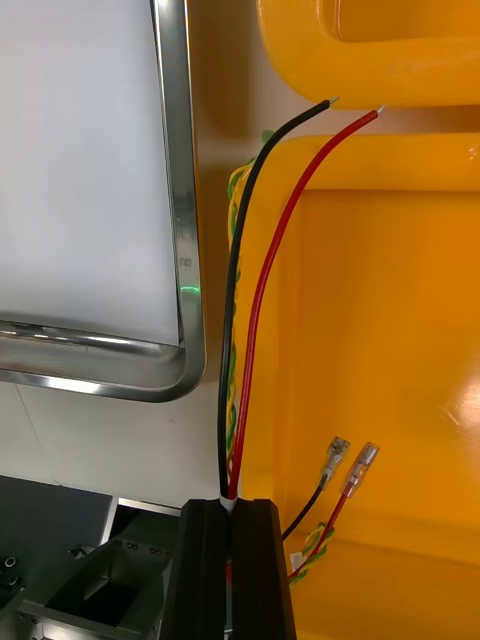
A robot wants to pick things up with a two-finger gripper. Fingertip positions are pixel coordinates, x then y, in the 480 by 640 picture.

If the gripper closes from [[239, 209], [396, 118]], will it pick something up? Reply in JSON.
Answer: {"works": false, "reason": "slips"}

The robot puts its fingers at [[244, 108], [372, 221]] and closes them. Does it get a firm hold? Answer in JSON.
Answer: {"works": true}

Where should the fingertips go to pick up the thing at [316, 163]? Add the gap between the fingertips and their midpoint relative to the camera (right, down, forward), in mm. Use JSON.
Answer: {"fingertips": [[272, 144], [339, 199]], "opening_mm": 25, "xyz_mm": [22, -42, 112]}

